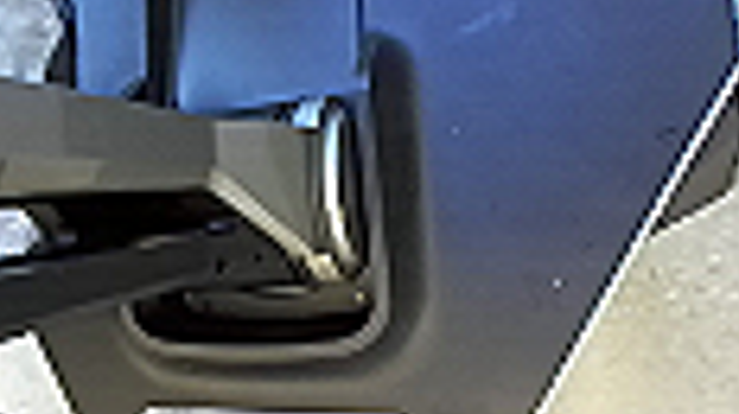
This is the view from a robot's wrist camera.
- In this picture, how far from the camera is pixel (270, 207)? [millimeters] No need to be exact. Leave out the unit.
= 286
- What depth does the camera see pixel (563, 328) at? [millimeters] No need to be exact. Leave out the unit.
= 358
- Check whether the distance from the camera to pixel (54, 347) exceeds 700 mm. True or false?
= False
- Let me know the depth of pixel (640, 9). [millimeters] No need to be exact. Leave out the unit.
= 363
- From the camera, how far is pixel (531, 175)? [millimeters] No need to be exact. Leave out the unit.
= 367
- Figure out whether pixel (595, 257) or pixel (111, 321) is nearer the camera.
= pixel (595, 257)
